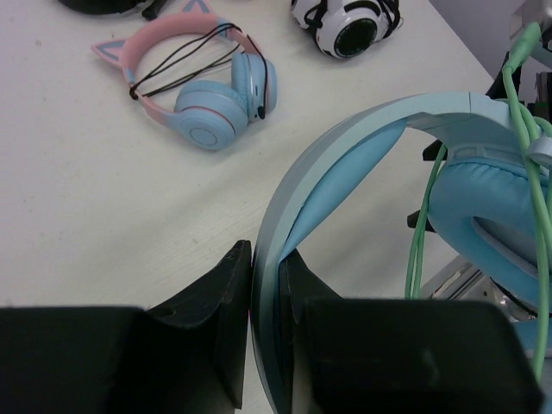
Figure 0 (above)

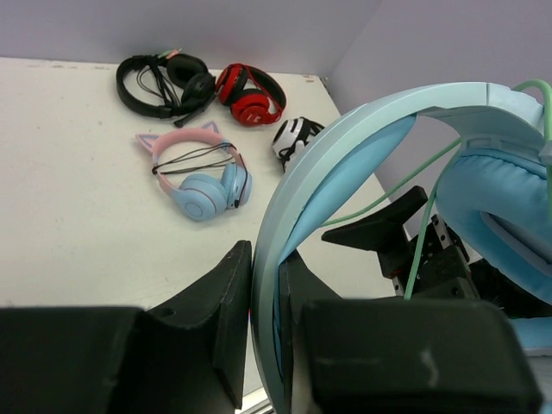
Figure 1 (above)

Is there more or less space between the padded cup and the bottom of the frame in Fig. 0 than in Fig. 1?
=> more
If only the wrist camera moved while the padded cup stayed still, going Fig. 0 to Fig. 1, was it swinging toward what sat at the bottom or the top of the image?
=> the top
